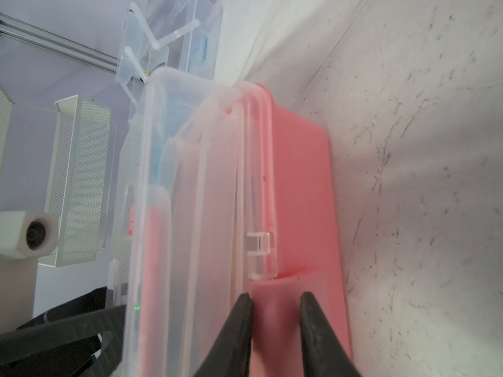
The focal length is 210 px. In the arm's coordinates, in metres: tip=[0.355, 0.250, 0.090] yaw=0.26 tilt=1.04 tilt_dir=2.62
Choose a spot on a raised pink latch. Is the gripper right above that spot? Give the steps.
Raised pink latch: pixel (279, 293)
Spot straight below the gripper: (275, 305)
Offset right in the picture ≈ 0.006 m
Offset up in the picture ≈ 0.007 m
Picture right, in the arm's axes = (cos(yaw), sin(yaw)) = (cos(0.26), sin(0.26)) = (0.966, 0.257)
Picture up, in the arm's axes = (-sin(yaw), cos(yaw)) = (-0.257, 0.966)
Move = offset right * picture right + offset up * picture up = 0.006 * (0.966, 0.257) + 0.007 * (-0.257, 0.966) = (0.004, 0.008) m
New position = tip + move = (0.355, 0.250) + (0.004, 0.008) = (0.359, 0.258) m
Length of the move = sqrt(0.004^2 + 0.008^2) = 0.009 m
Lined up (within 0.02 m)? 0.009 < 0.02, so yes
